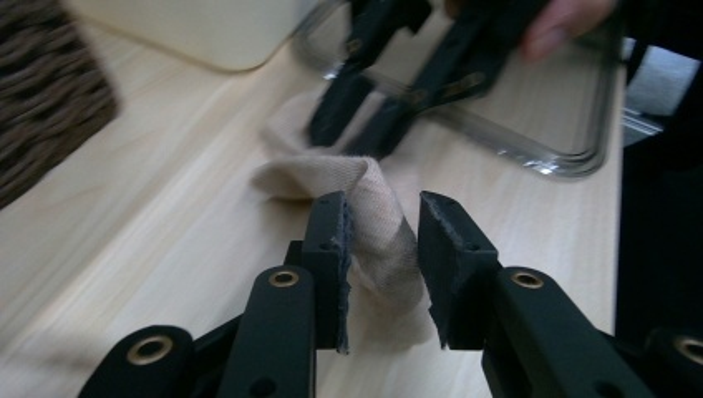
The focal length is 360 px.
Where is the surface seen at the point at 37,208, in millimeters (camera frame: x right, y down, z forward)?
(-139, 4, 158)

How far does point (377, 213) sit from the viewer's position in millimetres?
106

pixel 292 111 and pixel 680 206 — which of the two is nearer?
pixel 292 111

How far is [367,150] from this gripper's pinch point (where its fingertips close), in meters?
0.054

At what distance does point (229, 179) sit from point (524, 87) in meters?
0.193

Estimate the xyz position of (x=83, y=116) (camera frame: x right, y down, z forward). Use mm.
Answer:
(-128, -39, 170)

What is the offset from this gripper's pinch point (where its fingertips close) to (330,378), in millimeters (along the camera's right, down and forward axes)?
(-17, 61, 23)

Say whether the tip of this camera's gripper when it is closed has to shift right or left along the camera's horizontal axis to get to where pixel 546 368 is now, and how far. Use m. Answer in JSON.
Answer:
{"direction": "right", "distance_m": 0.018}

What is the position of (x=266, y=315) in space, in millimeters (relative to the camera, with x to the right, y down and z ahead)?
(-14, 20, 61)

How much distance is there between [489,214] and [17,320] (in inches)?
8.06

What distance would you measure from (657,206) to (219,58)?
0.282m

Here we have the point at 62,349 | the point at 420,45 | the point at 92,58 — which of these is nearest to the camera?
the point at 62,349

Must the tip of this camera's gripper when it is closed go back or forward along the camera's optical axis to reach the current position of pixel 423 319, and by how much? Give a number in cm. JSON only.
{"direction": "forward", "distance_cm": 3.7}

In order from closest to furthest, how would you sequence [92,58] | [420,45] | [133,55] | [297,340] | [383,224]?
1. [297,340]
2. [383,224]
3. [92,58]
4. [133,55]
5. [420,45]

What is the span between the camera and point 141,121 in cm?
18.9

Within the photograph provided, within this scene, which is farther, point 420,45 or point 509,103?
point 420,45

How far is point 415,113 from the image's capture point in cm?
15.1

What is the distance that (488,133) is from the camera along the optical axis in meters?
0.207

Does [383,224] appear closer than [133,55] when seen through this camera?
Yes

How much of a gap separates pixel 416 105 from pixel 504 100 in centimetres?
10.7

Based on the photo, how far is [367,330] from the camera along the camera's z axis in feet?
0.481

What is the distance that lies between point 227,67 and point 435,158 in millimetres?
130

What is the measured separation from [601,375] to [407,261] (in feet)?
0.200

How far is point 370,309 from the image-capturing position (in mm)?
151

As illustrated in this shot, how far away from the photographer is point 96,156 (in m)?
0.175

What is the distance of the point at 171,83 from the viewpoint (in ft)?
0.673

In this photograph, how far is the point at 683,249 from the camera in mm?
195
